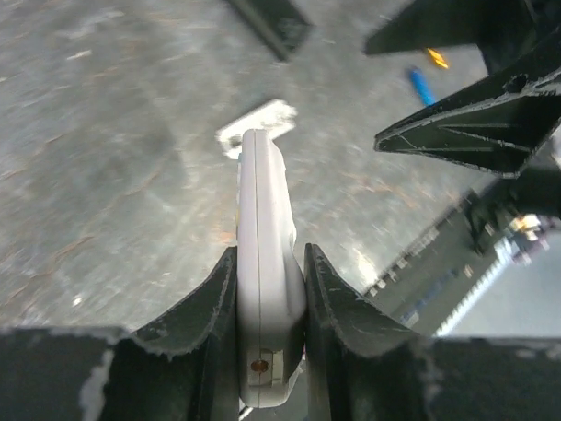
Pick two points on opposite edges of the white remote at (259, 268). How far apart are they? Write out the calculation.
Actual span ~ 1.9 cm
Opposite edges: (237, 268), (300, 268)
Apparent span = 300 - 237 = 63 px
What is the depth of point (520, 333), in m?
0.569
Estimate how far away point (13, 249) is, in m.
0.228
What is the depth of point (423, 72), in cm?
39.2
